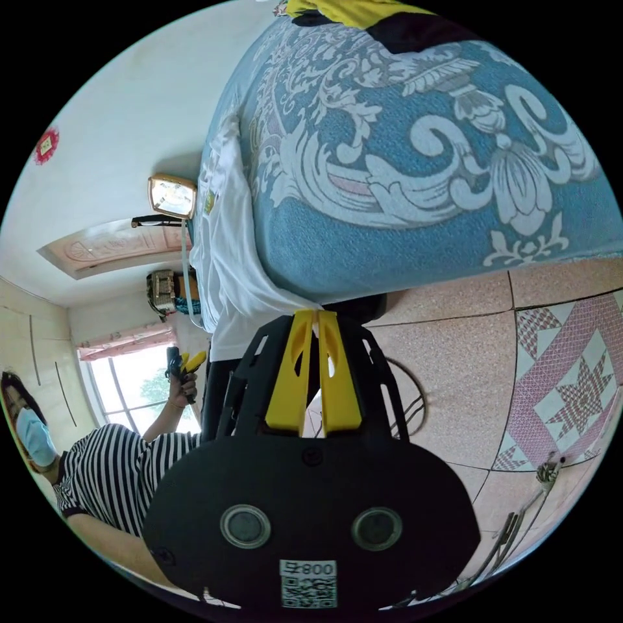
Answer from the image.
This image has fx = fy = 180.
(1) How far away from the viewer does the spot at pixel <280, 385> sit?
Solution: 7.1 centimetres
(2) Let me know the depth of the spot at pixel <403, 232>.
Solution: 7.1 centimetres
(3) Which of the spot at pixel <167, 299> and the spot at pixel <250, 266> is at the front, depth-wise?
Solution: the spot at pixel <250, 266>
(4) What's the difference between how far the spot at pixel <156, 289> is and how far the spot at pixel <379, 246> is from the camera?
Solution: 182.9 centimetres
(5) Range to the spot at pixel <329, 261>?
Solution: 11.4 centimetres
